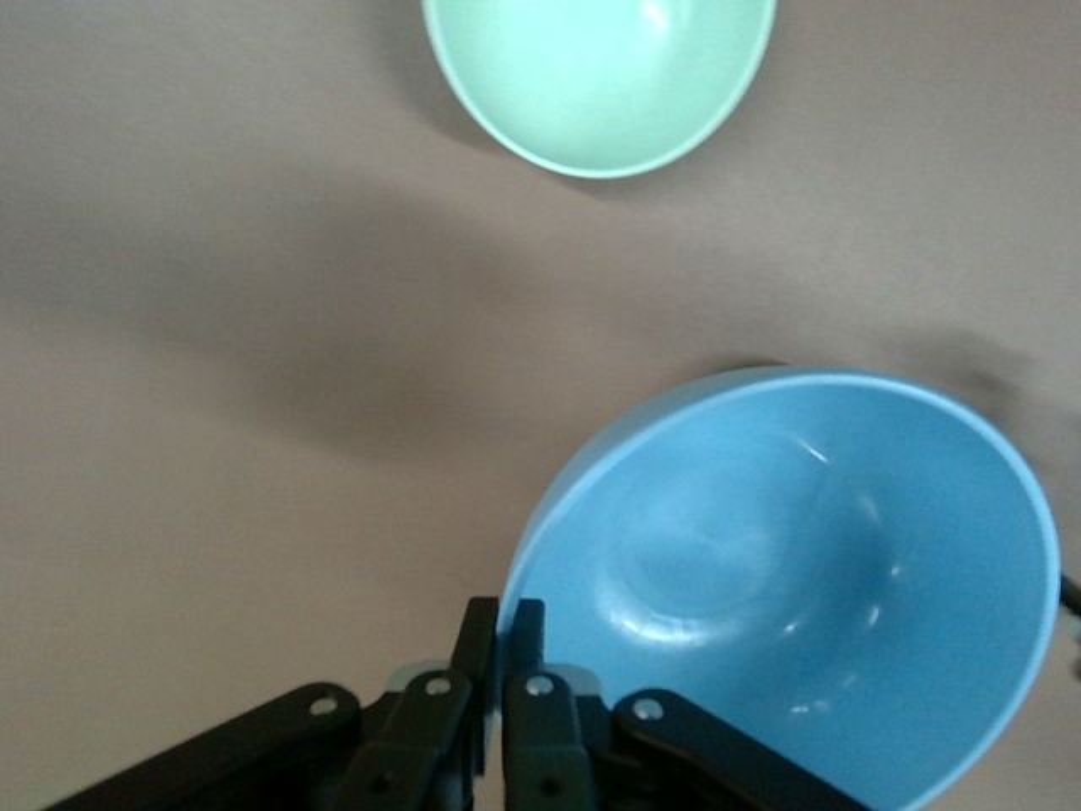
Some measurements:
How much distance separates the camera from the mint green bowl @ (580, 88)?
29.7 centimeters
